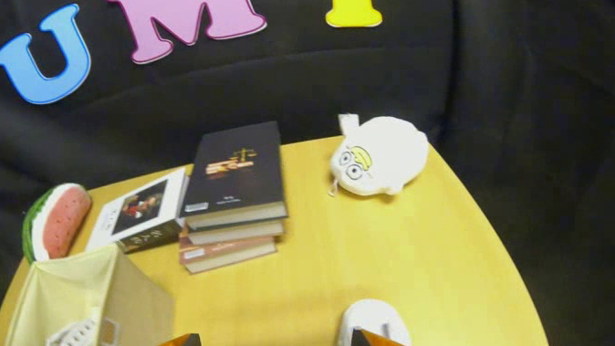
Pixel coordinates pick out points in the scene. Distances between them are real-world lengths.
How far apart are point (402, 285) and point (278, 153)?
324mm

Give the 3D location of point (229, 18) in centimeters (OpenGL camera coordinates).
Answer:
(-17.2, 44.2, -62.4)

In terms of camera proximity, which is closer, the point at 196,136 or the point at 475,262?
the point at 475,262

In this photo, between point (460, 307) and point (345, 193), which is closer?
point (460, 307)

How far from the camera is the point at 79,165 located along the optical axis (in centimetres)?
73.3

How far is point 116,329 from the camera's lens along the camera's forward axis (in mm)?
240

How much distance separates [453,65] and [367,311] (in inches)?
34.42

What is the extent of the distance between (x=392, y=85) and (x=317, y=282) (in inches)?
26.82

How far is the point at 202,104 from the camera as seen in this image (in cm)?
74.8

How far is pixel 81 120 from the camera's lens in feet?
2.176

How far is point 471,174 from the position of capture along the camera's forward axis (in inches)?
37.64

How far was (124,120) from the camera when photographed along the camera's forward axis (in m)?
0.711

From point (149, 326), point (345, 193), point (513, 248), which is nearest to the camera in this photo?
point (149, 326)

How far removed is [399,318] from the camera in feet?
1.046

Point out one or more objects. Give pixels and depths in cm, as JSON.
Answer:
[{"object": "watermelon-slice cushion", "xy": [57, 219], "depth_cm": 51.1}, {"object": "white plush toy", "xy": [380, 153], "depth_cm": 52.8}, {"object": "single book", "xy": [140, 209], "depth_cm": 53.6}, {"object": "beige fabric storage box", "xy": [131, 304], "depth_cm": 29.0}, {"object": "yellow table", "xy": [396, 263], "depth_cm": 43.0}]

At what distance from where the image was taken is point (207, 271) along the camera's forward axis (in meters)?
0.468

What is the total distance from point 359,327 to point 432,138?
85.3cm

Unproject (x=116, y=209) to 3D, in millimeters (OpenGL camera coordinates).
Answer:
(-431, -80, -576)
